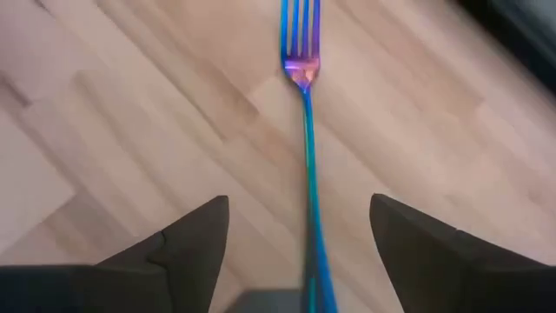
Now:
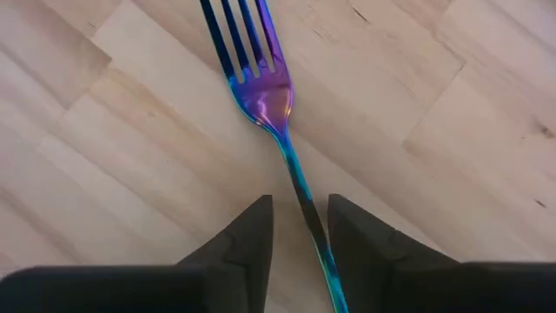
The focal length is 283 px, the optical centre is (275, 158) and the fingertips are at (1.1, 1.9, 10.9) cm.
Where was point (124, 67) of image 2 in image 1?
[267, 120]
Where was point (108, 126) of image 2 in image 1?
[253, 159]
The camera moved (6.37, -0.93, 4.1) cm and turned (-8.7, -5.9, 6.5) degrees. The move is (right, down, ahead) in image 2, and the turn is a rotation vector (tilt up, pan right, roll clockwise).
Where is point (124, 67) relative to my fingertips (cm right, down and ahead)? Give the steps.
Match in image 1: (267, 120)
Lens distortion: small
Corrected for the turn = (267, 120) rotated by (8.7, 5.9, -6.5) degrees = (289, 74)
Disparity in x = 289 − 124 = 165 px
Pixels from centre = 289 − 275 = 14 px
Depth = (focal length × move right − pixels from centre × move ahead) ÷ disparity = (283 × 6.37 − 14 × 4.1) ÷ 165 = (1802.71 − 57.4) ÷ 165 = 1745.31 ÷ 165 = 10.6 cm
Right of the camera = (x − centre x) × depth ÷ focal length = (124 − 275) × 10.6 ÷ 283 = -5.7 cm
Down from the camera = (y − centre y) × depth ÷ focal length = (67 − 158) × 10.6 ÷ 283 = -3.4 cm
Offset = (right, down, depth) − fingertips = (-5.7, -3.4, 10.6) − (1.1, 1.9, 10.9) = (-6.8, -5.3, -0.3) cm
Between the fingers? no
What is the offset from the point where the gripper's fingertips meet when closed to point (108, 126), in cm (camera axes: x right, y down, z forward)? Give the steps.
Match in image 1: (253, 159)
Lens distortion: small
Corrected for the turn = (253, 159) rotated by (8.7, 5.9, -6.5) degrees = (280, 117)
Disparity in x = 280 − 108 = 172 px
Pixels from centre = 280 − 275 = 5 px
Depth = (focal length × move right − pixels from centre × move ahead) ÷ disparity = (283 × 6.37 − 5 × 4.1) ÷ 172 = (1802.71 − 20.5) ÷ 172 = 1782.21 ÷ 172 = 10.4 cm
Right of the camera = (x − centre x) × depth ÷ focal length = (108 − 275) × 10.4 ÷ 283 = -6.1 cm
Down from the camera = (y − centre y) × depth ÷ focal length = (126 − 158) × 10.4 ÷ 283 = -1.2 cm
Offset = (right, down, depth) − fingertips = (-6.1, -1.2, 10.4) − (1.1, 1.9, 10.9) = (-7.2, -3.1, -0.5) cm
Between the fingers? no
